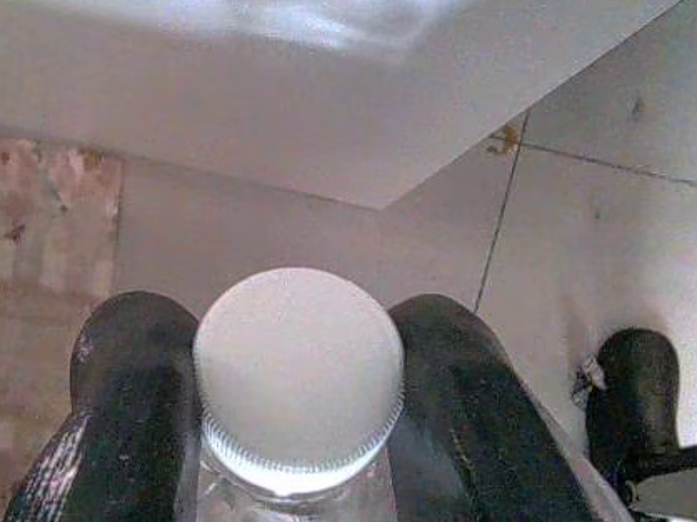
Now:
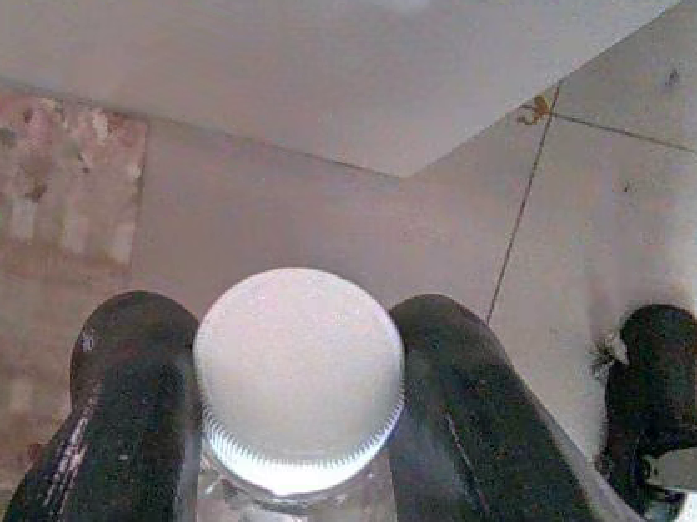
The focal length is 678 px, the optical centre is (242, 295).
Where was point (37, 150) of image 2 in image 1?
[15, 190]
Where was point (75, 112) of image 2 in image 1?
[53, 152]
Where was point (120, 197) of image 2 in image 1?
[98, 235]
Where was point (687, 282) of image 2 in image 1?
[661, 306]
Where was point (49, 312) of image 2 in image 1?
[30, 350]
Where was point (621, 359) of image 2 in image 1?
[598, 384]
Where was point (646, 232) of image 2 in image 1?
[618, 258]
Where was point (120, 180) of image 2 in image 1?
[98, 218]
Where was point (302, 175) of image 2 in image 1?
[277, 210]
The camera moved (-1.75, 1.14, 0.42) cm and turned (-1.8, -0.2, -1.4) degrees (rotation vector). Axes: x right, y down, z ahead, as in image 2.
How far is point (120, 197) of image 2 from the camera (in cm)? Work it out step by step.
Same point in image 1: (98, 235)
Lens distortion: small
Corrected for the turn = (98, 235) rotated by (1.8, 0.2, 1.4) degrees = (102, 210)
Shift in x = 102 - 120 = -18 px
Pixels from centre = 102 - 242 = -140 px
Depth = (focal length * move right - pixels from centre * move ahead) / shift = (678 * (-1.75) - (-140) * 0.42) / (-18) = (-1186.5 - (-58.8)) / (-18) = -1127.7 / (-18) = 62.7 cm
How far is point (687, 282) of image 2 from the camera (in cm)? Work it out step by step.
Same point in image 1: (661, 306)
Lens distortion: small
Corrected for the turn = (661, 306) rotated by (1.8, 0.2, 1.4) degrees = (664, 295)
Shift in x = 664 - 687 = -23 px
Pixels from centre = 664 - 242 = 422 px
Depth = (focal length * move right - pixels from centre * move ahead) / shift = (678 * (-1.75) - 422 * 0.42) / (-23) = (-1186.5 - 177.24) / (-23) = -1363.74 / (-23) = 59.3 cm
